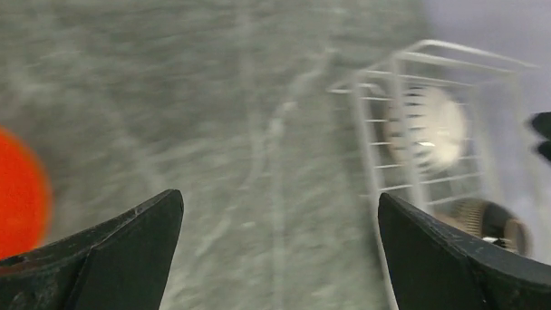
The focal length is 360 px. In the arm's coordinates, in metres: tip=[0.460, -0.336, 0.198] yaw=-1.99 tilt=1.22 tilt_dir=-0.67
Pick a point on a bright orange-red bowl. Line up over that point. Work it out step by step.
Bright orange-red bowl: pixel (23, 194)
Where the gripper would land: (165, 227)
Gap right in the picture ~ -0.100 m
Gap up in the picture ~ 0.012 m
Picture right, in the arm's axes = (cos(yaw), sin(yaw)) = (cos(-1.99), sin(-1.99)) = (-0.407, -0.913)
Picture up, in the arm's axes = (-sin(yaw), cos(yaw)) = (0.913, -0.407)
Move = gap right * picture right + gap up * picture up = -0.100 * (-0.407, -0.913) + 0.012 * (0.913, -0.407) = (0.052, 0.086) m
Target = tip + move = (0.460, -0.336) + (0.052, 0.086) = (0.512, -0.250) m
Length of the move = sqrt(0.052**2 + 0.086**2) = 0.100 m
Lined up before the move (within 0.02 m)? 0.100 >= 0.02, so no
